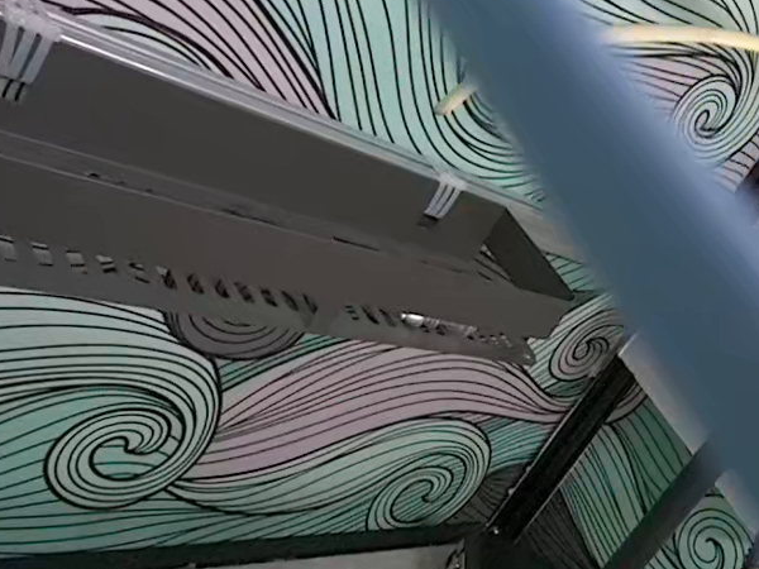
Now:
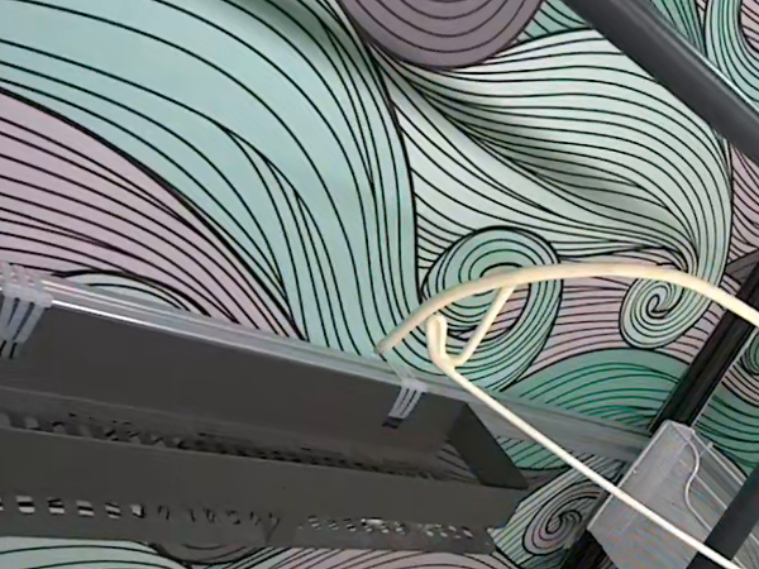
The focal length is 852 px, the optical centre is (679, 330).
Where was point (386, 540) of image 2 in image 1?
[420, 339]
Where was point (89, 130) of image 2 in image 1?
out of view
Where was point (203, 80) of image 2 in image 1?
out of view
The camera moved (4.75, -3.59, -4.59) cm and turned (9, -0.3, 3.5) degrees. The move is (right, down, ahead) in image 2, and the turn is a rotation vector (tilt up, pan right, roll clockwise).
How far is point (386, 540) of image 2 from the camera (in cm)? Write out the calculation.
In image 1: (420, 339)
Lens distortion: small, but non-square pixels can throw off triangulation
Estimated depth ≈ 62.0 cm
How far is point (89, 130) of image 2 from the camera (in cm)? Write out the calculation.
In image 1: out of view, so can't triangulate
Estimated depth ≈ 50.1 cm
